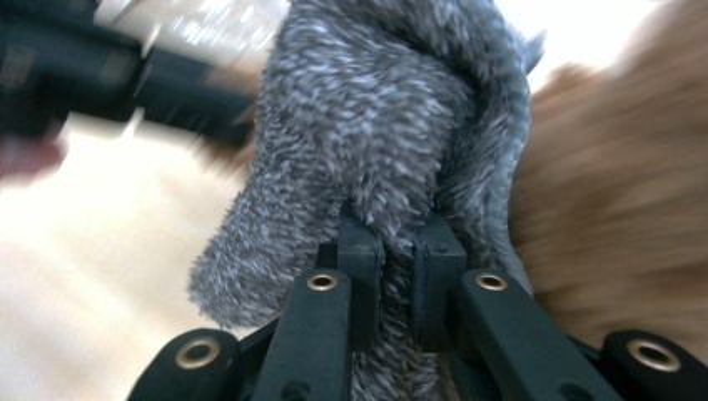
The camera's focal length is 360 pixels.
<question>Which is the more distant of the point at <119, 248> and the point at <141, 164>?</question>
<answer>point at <141, 164></answer>
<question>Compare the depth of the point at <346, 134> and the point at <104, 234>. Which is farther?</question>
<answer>point at <104, 234></answer>
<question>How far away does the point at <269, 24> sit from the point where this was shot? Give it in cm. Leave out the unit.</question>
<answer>34.8</answer>
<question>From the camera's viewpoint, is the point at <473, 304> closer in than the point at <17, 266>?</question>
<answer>Yep</answer>
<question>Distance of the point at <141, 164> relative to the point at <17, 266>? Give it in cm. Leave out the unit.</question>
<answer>9.9</answer>
